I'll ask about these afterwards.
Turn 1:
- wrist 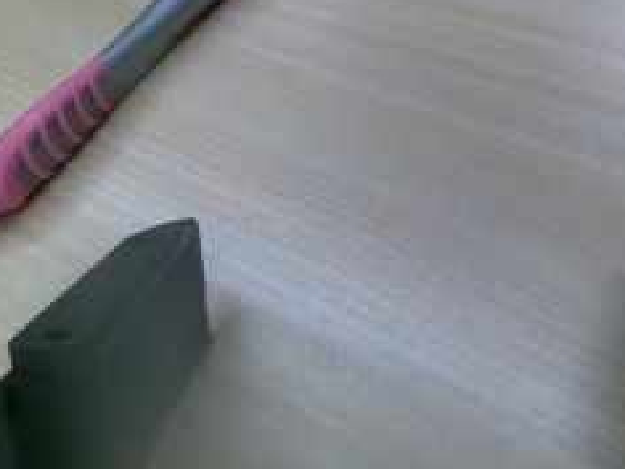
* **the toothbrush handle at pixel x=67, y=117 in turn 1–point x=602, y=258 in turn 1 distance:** 11.2 centimetres
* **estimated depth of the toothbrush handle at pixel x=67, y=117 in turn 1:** 12.6 centimetres
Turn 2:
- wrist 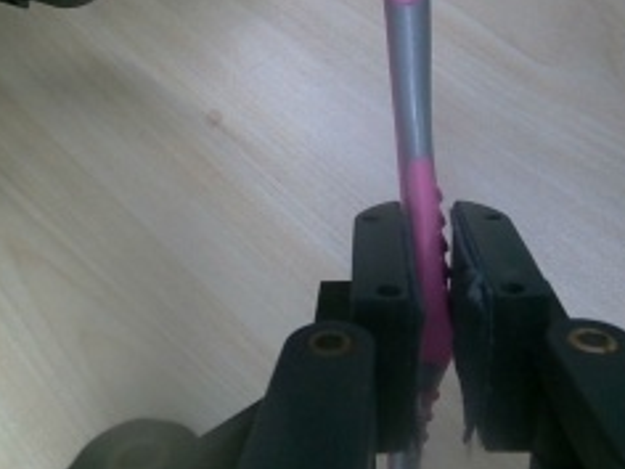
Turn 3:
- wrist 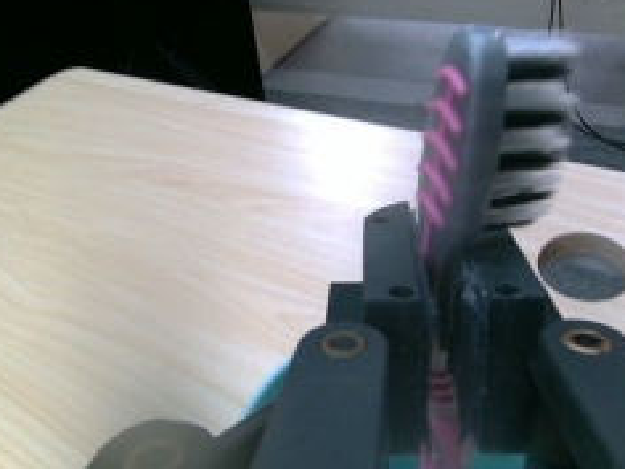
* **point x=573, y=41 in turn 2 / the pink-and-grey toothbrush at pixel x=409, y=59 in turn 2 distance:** 10.9 centimetres
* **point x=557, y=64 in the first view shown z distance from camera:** 12.6 centimetres
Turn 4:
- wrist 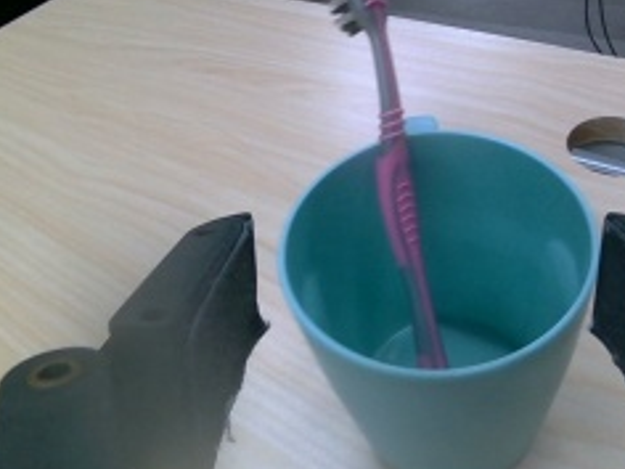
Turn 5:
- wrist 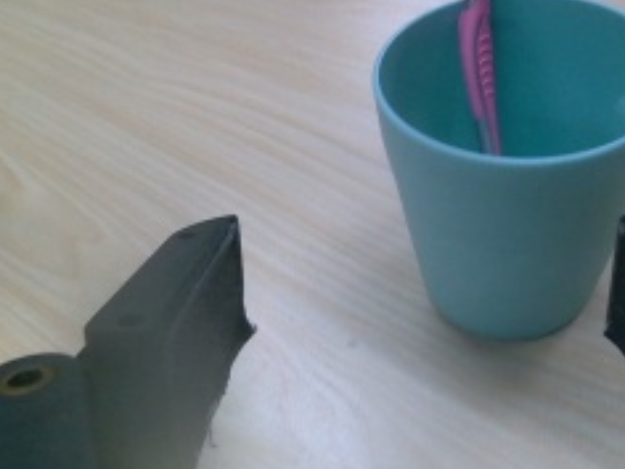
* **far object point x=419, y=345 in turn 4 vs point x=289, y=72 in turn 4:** point x=289, y=72 in turn 4
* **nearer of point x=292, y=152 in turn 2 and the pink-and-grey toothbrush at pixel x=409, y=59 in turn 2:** the pink-and-grey toothbrush at pixel x=409, y=59 in turn 2
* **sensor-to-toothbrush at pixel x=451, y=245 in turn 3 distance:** 8.8 centimetres
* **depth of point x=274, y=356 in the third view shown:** 29.9 centimetres
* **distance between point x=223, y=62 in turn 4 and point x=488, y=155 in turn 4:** 31.3 centimetres
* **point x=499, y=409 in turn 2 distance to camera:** 7.7 centimetres
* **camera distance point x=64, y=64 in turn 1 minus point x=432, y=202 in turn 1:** 2.8 centimetres
